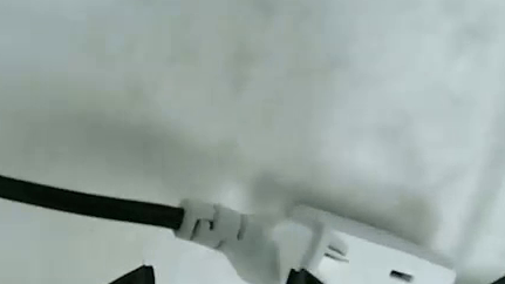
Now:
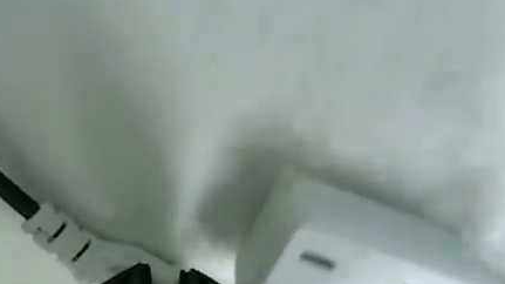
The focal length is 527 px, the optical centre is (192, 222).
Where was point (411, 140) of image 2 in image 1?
[374, 181]
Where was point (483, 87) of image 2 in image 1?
[407, 144]
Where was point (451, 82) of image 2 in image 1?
[388, 143]
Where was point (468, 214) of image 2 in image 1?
[419, 228]
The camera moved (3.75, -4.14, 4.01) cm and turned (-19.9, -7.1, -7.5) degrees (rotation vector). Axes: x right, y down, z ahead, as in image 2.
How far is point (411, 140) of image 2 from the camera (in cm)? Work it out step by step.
Match in image 1: (374, 181)
Lens distortion: small
With the camera's turn undone = (374, 181) rotated by (19.9, 7.1, 7.5) degrees = (489, 9)
Parallax in y = 9 - 140 = -131 px
Pixels from centre = 9 - 222 = -213 px
Depth = (focal length * move down - pixels from centre * move ahead) / parallax = (527 * (-4.14) - (-213) * 4.01) / (-131) = (-2181.78 - (-854.13)) / (-131) = -1327.65 / (-131) = 10.1 cm
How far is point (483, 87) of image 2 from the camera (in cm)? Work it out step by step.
Match in image 1: (407, 144)
Lens distortion: small
With the camera's turn undone = (407, 144) rotated by (19.9, 7.1, 7.5) degrees = (543, -33)
Parallax in y = -33 - 87 = -120 px
Pixels from centre = -33 - 222 = -255 px
Depth = (focal length * move down - pixels from centre * move ahead) / parallax = (527 * (-4.14) - (-255) * 4.01) / (-120) = (-2181.78 - (-1022.55)) / (-120) = -1159.23 / (-120) = 9.7 cm
